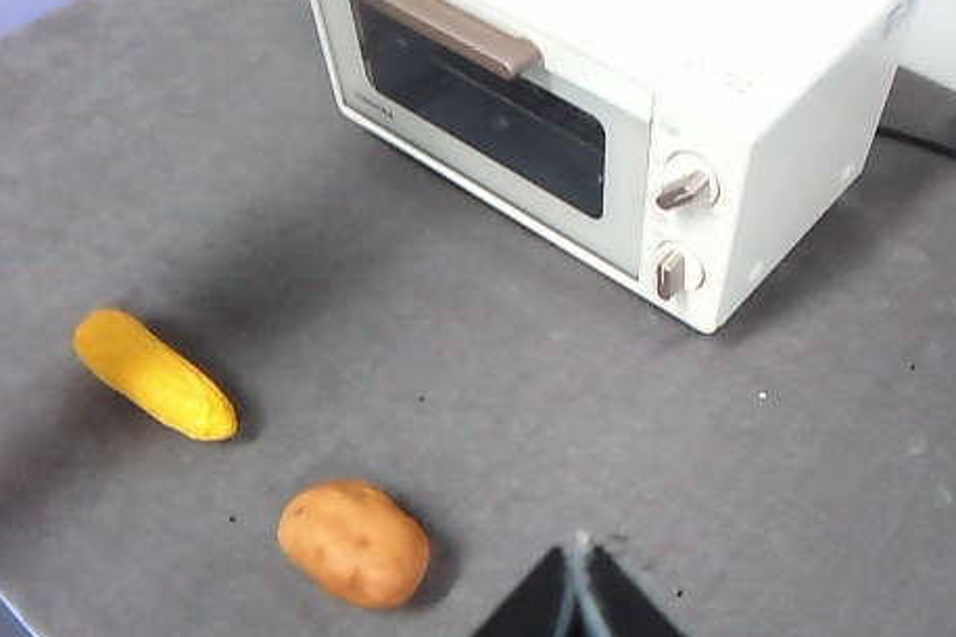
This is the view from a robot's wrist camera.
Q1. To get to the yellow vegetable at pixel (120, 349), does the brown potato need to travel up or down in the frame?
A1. up

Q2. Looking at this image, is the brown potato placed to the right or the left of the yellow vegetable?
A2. right

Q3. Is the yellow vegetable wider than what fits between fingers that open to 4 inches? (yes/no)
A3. no

